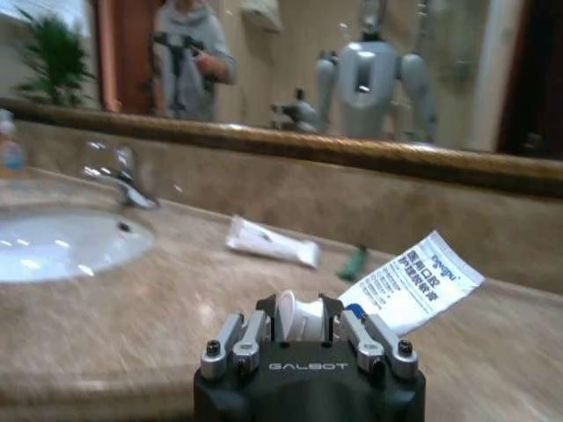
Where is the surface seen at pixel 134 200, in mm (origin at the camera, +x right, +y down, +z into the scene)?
(-387, -33, 742)

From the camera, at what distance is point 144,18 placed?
2038mm

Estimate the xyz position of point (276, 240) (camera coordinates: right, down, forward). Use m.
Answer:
(-0.013, 0.034, 0.552)

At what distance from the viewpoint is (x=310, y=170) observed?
649 mm

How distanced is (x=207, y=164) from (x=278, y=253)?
318 millimetres

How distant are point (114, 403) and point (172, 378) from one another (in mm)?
54

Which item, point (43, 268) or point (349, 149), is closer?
point (43, 268)

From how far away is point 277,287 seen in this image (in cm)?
46.1

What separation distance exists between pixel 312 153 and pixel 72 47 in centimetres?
115.0

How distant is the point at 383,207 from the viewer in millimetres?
600

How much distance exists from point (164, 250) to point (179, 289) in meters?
0.14

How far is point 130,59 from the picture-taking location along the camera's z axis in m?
2.11

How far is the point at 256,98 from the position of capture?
2629 millimetres

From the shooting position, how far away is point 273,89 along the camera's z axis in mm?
2850

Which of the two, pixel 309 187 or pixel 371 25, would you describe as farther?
pixel 371 25

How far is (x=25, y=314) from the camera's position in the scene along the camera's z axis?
14.12 inches

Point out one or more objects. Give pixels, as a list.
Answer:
- tube (410, 287)

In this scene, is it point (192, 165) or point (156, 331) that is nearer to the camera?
point (156, 331)
